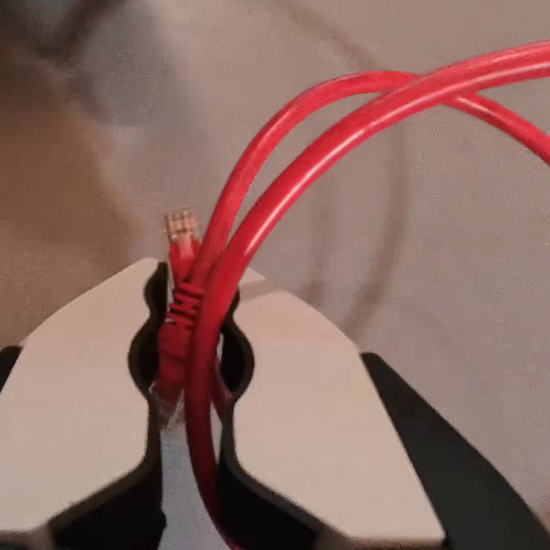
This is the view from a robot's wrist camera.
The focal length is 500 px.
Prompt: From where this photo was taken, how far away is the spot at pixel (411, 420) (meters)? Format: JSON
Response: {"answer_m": 0.086}

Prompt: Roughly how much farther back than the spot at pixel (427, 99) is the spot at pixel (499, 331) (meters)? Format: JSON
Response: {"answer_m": 0.133}

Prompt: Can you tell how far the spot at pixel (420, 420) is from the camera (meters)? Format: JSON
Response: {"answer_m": 0.086}

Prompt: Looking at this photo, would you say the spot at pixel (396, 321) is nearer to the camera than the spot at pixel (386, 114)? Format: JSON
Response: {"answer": false}

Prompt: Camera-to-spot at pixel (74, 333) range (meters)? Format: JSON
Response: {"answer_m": 0.094}

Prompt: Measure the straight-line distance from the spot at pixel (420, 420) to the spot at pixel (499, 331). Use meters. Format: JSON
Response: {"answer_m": 0.165}

